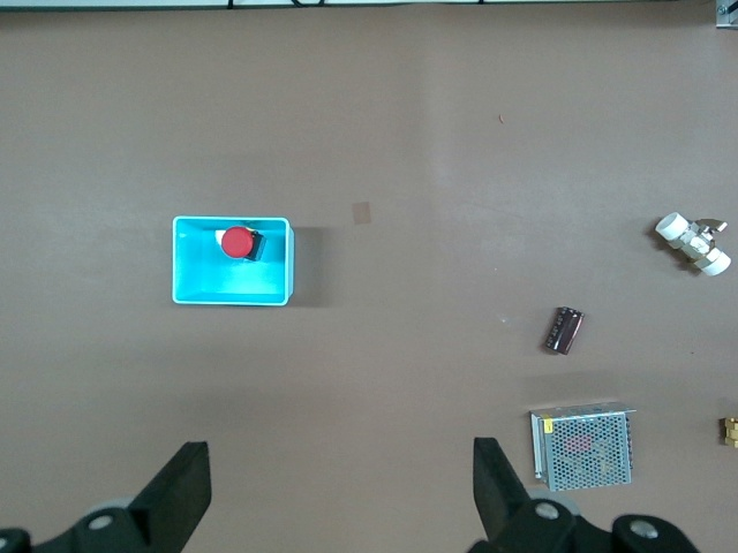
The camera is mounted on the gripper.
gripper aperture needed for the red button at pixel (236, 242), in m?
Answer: 0.037 m
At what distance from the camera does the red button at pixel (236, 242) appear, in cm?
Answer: 53.8 cm
